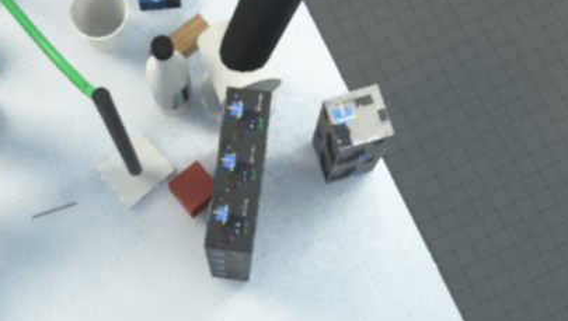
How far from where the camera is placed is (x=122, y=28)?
141.7 centimetres

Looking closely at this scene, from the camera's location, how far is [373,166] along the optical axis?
143.5 centimetres

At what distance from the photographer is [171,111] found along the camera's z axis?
4.751ft

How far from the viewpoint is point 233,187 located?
115.1 centimetres

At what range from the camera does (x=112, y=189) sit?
56.74 inches

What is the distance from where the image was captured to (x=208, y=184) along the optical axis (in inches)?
55.07

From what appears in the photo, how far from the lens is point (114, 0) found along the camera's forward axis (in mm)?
1455

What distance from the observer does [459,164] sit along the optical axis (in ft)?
7.575
